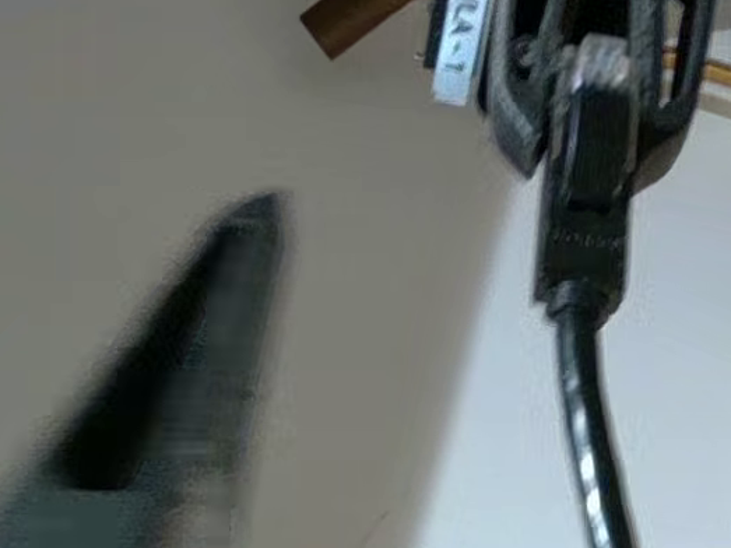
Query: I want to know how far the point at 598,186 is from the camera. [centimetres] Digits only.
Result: 12.5
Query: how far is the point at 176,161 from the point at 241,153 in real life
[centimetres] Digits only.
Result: 3.5
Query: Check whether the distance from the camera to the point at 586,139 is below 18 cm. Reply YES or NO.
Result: YES.
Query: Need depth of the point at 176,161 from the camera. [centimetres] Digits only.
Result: 50.9
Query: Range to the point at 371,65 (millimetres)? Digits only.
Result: 562
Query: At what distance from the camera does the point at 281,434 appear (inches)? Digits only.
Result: 17.6
